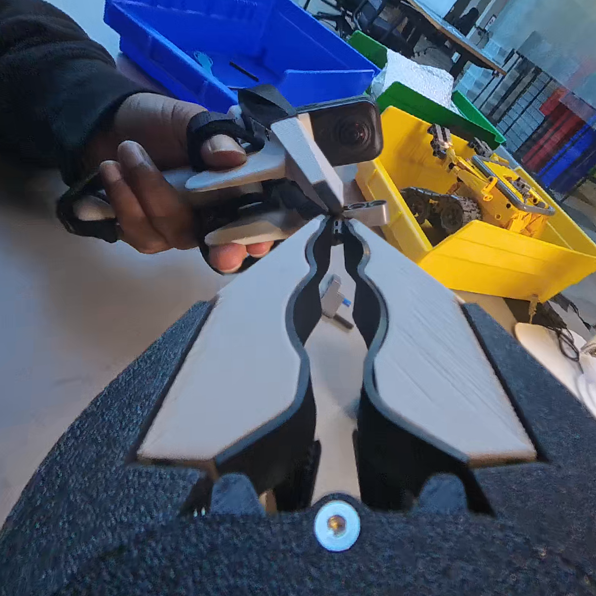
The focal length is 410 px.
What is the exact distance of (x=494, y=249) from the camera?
39.9 cm

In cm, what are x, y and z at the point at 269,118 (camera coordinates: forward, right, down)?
(19.3, -1.3, -8.9)

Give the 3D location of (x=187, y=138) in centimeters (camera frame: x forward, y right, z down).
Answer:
(20.1, -5.3, -8.0)

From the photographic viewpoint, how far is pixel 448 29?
285.6cm

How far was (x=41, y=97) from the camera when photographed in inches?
10.75

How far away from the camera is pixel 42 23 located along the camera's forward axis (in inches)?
10.83

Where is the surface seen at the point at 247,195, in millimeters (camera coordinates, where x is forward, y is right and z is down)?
(222, -26, -58)

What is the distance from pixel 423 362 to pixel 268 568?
0.142 ft

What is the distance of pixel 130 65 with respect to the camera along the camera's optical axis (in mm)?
456

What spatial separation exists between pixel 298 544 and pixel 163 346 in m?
0.049

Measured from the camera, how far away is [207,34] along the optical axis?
0.542m

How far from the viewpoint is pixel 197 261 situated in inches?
12.46

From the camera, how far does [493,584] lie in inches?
1.88

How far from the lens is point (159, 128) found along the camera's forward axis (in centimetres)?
23.5
